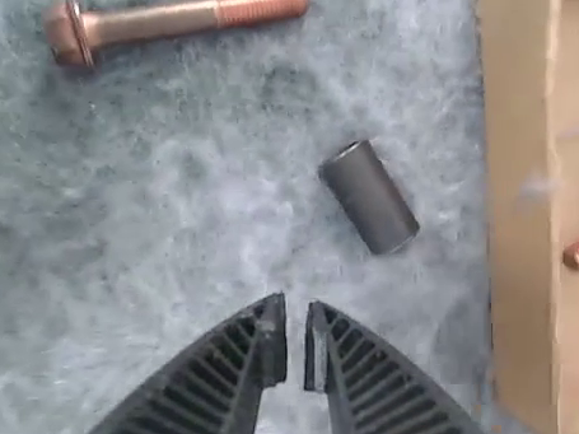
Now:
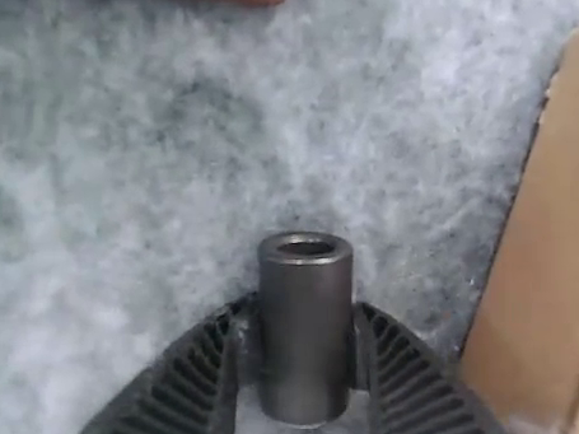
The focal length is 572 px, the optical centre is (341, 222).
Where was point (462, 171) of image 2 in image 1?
[443, 78]
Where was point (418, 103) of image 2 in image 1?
[401, 45]
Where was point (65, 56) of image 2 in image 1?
[205, 75]
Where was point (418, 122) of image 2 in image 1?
[405, 56]
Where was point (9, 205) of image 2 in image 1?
[198, 164]
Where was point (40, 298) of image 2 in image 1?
[227, 213]
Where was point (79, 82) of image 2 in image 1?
[215, 87]
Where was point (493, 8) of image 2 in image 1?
out of view
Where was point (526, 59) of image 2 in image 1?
out of view
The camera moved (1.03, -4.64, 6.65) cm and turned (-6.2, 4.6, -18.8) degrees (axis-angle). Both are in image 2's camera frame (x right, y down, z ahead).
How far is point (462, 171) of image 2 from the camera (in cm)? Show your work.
Match in image 1: (443, 78)
Lens distortion: small
Corrected for the turn = (443, 78) rotated by (6.2, -4.6, 18.8) degrees = (451, 48)
Disparity in y = 48 - 171 = -123 px
Pixels from centre = 48 - 222 = -174 px
Depth = (focal length * move down - pixels from centre * move ahead) / disparity = (572 * (-4.64) - (-174) * 6.65) / (-123) = (-2654.08 - (-1157.1)) / (-123) = -1496.98 / (-123) = 12.2 cm
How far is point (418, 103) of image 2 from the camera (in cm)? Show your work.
Match in image 1: (401, 45)
Lens distortion: small
Corrected for the turn = (401, 45) rotated by (6.2, -4.6, 18.8) degrees = (423, 0)
Disparity in y = 0 - 103 = -103 px
Pixels from centre = 0 - 222 = -222 px
Depth = (focal length * move down - pixels from centre * move ahead) / disparity = (572 * (-4.64) - (-222) * 6.65) / (-103) = (-2654.08 - (-1476.3)) / (-103) = -1177.78 / (-103) = 11.4 cm
